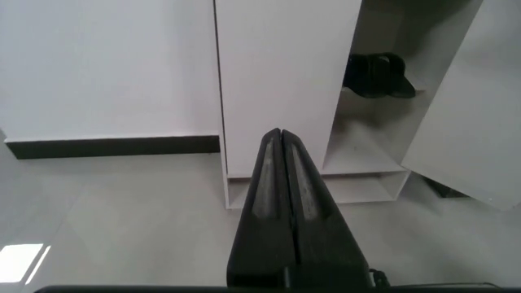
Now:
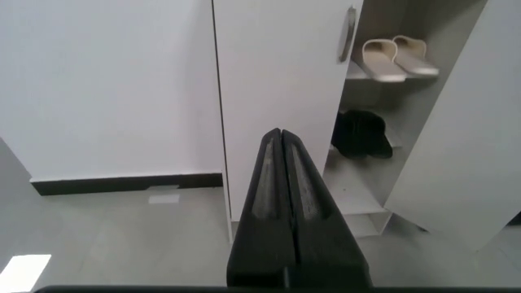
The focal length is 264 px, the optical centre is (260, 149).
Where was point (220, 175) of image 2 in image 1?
[217, 138]
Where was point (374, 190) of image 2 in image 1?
[389, 150]
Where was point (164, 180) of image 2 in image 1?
[154, 143]
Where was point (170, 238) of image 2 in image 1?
[160, 202]
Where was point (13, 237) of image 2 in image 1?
out of view
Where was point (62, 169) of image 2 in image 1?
[41, 128]
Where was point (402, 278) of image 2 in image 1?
[421, 245]
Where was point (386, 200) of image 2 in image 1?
[403, 157]
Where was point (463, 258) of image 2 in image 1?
[488, 226]
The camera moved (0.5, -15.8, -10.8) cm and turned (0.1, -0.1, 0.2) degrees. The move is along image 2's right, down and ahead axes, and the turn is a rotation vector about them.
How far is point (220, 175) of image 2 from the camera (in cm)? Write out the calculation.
Match in image 1: (217, 138)
Lens distortion: small
With the camera's turn undone = (217, 138) rotated by (-0.1, 0.1, -0.2) degrees = (217, 139)
Parallax in y = 139 - 175 = -36 px
Pixels from centre = 139 - 149 = -10 px
Depth = (focal length × move down - pixels from centre × move ahead) / parallax = (264 × (-15.8) - (-10) × (-10.8)) / (-36) = (-4171.2 - 108) / (-36) = -4279.2 / (-36) = 118.9 cm
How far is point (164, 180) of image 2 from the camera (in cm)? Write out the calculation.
Match in image 1: (154, 143)
Lens distortion: small
With the camera's turn undone = (154, 143) rotated by (-0.1, 0.1, -0.2) degrees = (155, 144)
Parallax in y = 144 - 180 = -36 px
Pixels from centre = 144 - 149 = -5 px
Depth = (focal length × move down - pixels from centre × move ahead) / parallax = (264 × (-15.8) - (-5) × (-10.8)) / (-36) = (-4171.2 - 54) / (-36) = -4225.2 / (-36) = 117.4 cm
